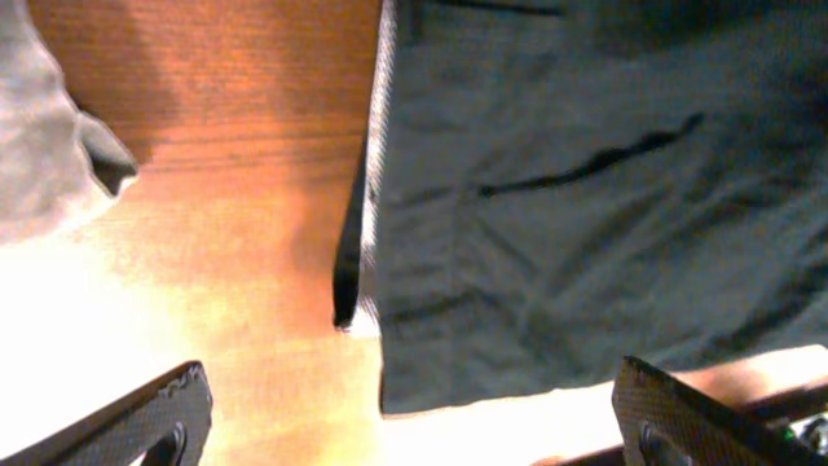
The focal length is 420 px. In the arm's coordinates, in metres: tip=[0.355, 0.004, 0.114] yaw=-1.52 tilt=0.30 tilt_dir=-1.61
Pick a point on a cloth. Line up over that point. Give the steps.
Cloth: at (67, 166)
Where the gripper would land: (338, 184)
Offset right in the picture ≈ -0.099 m
Offset up in the picture ≈ 0.024 m
Picture right, in the arm's axes = (cos(yaw), sin(yaw)) = (cos(-1.52), sin(-1.52)) = (0.051, -0.999)
Picture up, in the arm's axes = (-sin(yaw), cos(yaw)) = (0.999, 0.051)
Move = offset right × picture right + offset up × picture up = -0.099 × (0.051, -0.999) + 0.024 × (0.999, 0.051) = (0.019, 0.100) m
Target = tip + move = (0.355, 0.004) + (0.019, 0.100) = (0.374, 0.104) m
Distance to move = √(0.019² + 0.100²) = 0.102 m
Lined up already (within 0.02 m)? 0.102 ≥ 0.02, so no
